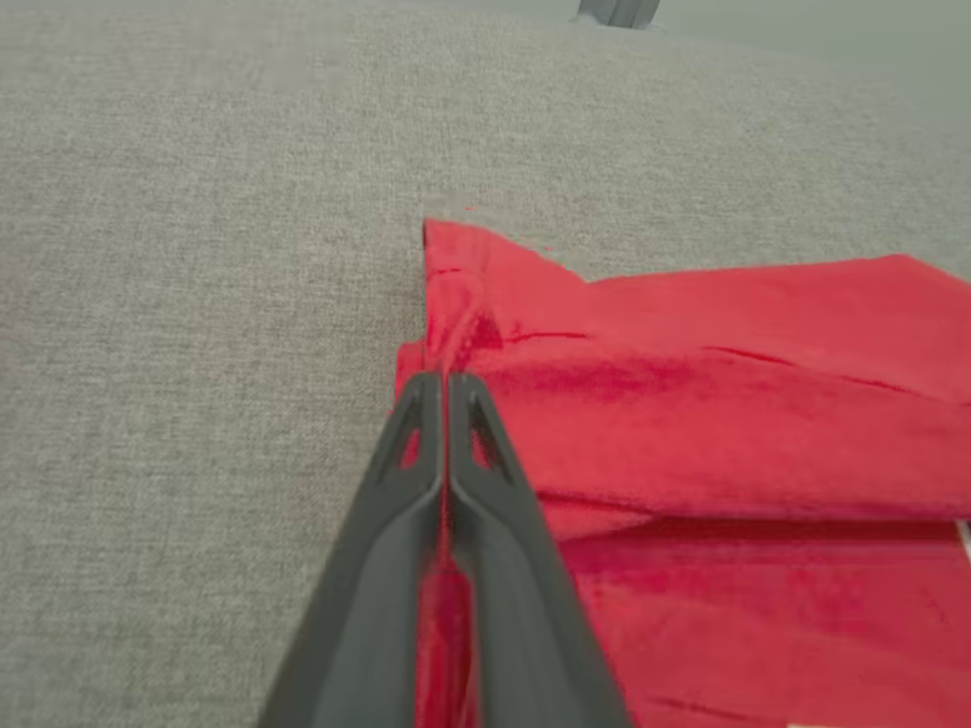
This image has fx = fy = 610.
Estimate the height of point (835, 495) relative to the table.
1.6 cm
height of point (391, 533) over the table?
5.8 cm
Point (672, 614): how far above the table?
0.0 cm
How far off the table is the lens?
13.0 cm
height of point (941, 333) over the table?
1.6 cm
